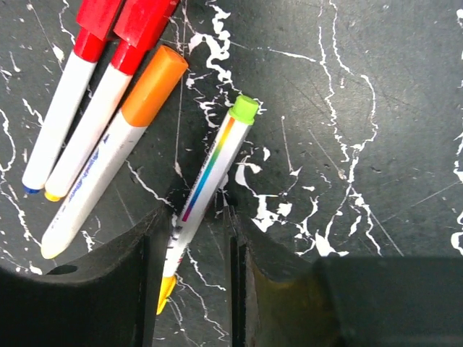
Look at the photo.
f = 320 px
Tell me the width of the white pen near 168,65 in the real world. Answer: 0.013 metres wide.
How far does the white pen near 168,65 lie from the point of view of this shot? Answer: Somewhere near 0.111 metres.
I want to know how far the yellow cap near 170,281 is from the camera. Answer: It's about 0.169 metres away.
